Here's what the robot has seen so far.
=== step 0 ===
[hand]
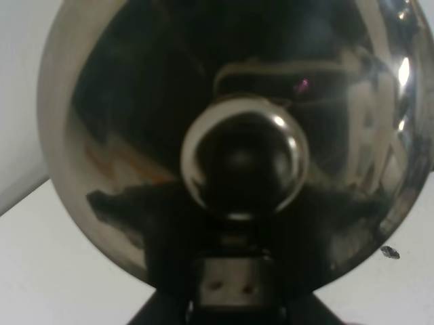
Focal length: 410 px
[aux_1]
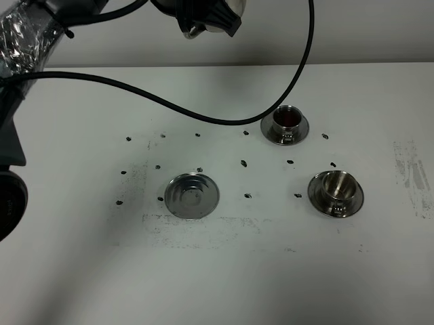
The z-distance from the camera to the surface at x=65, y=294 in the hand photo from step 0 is 45 cm.
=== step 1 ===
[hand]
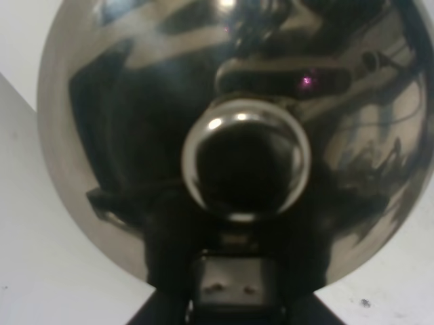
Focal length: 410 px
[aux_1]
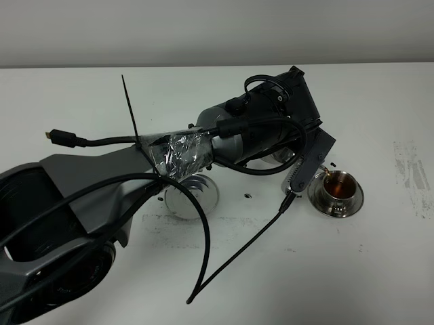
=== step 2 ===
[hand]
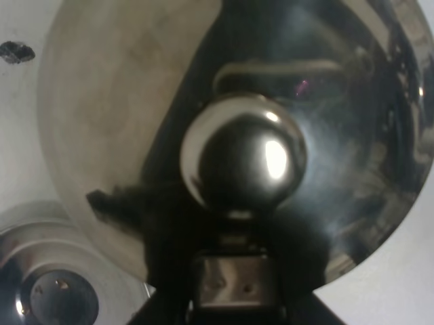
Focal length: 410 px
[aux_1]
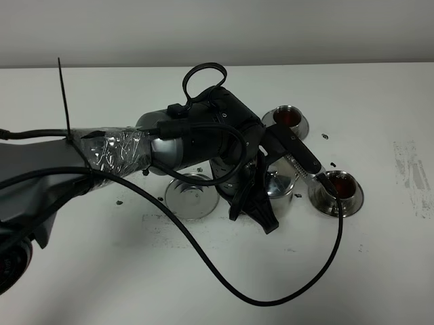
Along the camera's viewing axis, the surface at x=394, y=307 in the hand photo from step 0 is 36 cm out.
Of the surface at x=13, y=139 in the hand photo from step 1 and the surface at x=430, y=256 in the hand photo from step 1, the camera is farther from the surface at x=13, y=139 in the hand photo from step 1.
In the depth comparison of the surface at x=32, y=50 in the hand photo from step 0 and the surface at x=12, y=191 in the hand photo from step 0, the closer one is the surface at x=32, y=50 in the hand photo from step 0.
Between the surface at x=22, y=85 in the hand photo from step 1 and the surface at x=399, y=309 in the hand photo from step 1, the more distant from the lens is the surface at x=22, y=85 in the hand photo from step 1.
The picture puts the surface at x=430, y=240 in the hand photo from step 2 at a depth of 18 cm.
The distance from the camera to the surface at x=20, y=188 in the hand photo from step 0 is 52 cm.
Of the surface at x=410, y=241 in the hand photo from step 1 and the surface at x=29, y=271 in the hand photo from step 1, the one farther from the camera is the surface at x=29, y=271 in the hand photo from step 1.
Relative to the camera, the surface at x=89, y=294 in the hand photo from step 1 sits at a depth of 43 cm.
